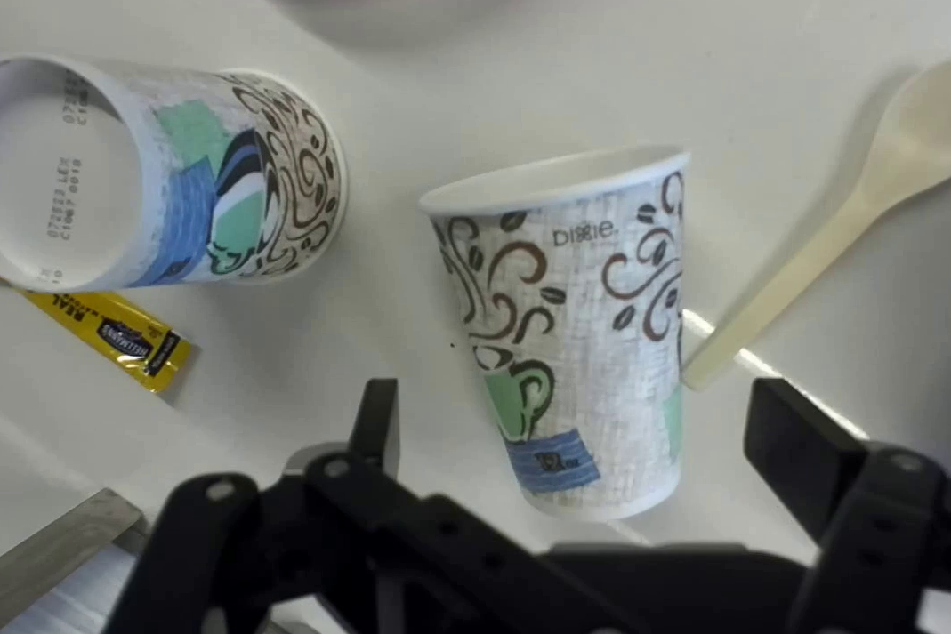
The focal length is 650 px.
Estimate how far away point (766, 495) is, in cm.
26.7
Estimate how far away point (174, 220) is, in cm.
17.5
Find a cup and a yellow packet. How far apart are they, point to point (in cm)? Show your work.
Cup: pixel (559, 230), depth ≈ 18.1 cm
Yellow packet: pixel (104, 319), depth ≈ 29.5 cm
Offset across the image ≈ 18.9 cm
Depth offset = 29.5 - 18.1 = 11.4 cm
Total distance = √(offset across the image² + depth offset²) = √(18.9² + 11.4²) = 22.1 cm
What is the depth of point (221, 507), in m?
0.103
